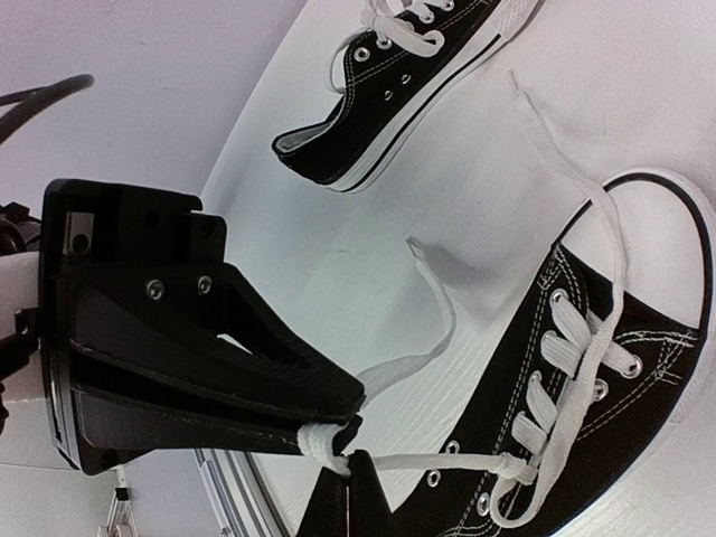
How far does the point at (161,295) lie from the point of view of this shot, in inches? 4.2
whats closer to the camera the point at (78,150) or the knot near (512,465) knot near (512,465)
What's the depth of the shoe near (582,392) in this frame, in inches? 4.5
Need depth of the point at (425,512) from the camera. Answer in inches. 6.1
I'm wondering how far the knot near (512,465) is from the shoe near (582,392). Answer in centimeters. 3.5
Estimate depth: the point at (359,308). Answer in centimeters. 27.2
